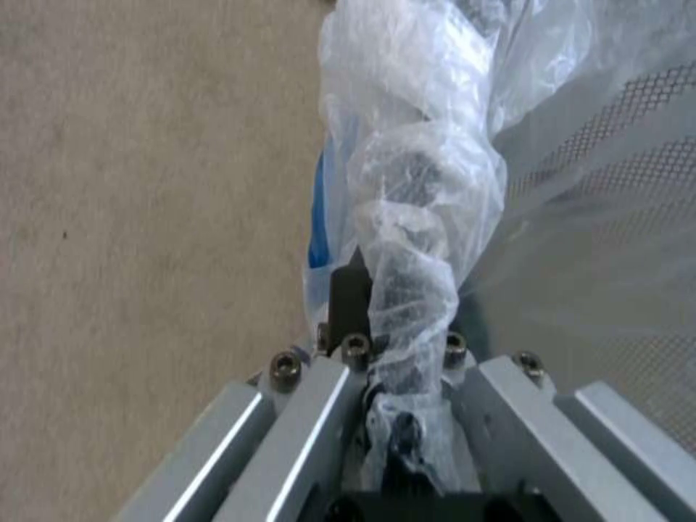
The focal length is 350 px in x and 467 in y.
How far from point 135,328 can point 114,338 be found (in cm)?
2.1

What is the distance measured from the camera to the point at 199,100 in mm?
446

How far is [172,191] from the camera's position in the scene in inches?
16.39

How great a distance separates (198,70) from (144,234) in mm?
175

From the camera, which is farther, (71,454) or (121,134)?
(121,134)

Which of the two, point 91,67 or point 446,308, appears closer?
point 446,308

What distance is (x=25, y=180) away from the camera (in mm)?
368

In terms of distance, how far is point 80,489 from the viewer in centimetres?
33.1

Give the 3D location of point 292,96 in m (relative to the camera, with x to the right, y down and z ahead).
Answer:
(-0.076, -0.175, 0.493)

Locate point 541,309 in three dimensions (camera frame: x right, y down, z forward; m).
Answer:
(0.139, 0.025, 0.251)

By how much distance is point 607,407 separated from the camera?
0.07 metres

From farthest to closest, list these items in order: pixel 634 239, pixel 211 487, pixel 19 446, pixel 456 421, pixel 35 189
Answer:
pixel 35 189, pixel 19 446, pixel 634 239, pixel 456 421, pixel 211 487

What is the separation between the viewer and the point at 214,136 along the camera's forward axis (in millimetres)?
447

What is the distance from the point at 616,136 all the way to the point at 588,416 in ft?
0.57

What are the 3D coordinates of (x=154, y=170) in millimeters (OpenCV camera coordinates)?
(-226, -82, 411)

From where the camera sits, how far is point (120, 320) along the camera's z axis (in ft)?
1.22

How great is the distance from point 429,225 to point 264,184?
1.257 ft

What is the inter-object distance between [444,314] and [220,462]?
6.5 centimetres

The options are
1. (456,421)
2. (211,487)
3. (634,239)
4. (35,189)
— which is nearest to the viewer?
(211,487)

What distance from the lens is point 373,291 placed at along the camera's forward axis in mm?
109

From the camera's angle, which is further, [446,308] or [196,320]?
[196,320]

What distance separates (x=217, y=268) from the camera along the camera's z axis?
1.388ft

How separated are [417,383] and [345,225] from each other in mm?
63
